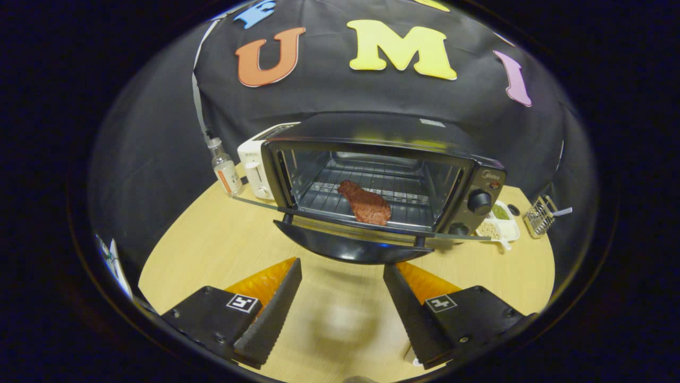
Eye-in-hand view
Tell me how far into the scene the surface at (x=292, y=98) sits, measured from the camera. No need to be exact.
approx. 48 cm
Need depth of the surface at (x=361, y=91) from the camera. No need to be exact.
approx. 44 cm
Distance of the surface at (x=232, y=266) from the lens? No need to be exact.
approx. 24 cm
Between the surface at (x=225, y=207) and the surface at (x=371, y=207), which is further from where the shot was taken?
the surface at (x=225, y=207)
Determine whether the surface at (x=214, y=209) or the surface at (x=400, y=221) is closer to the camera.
the surface at (x=400, y=221)
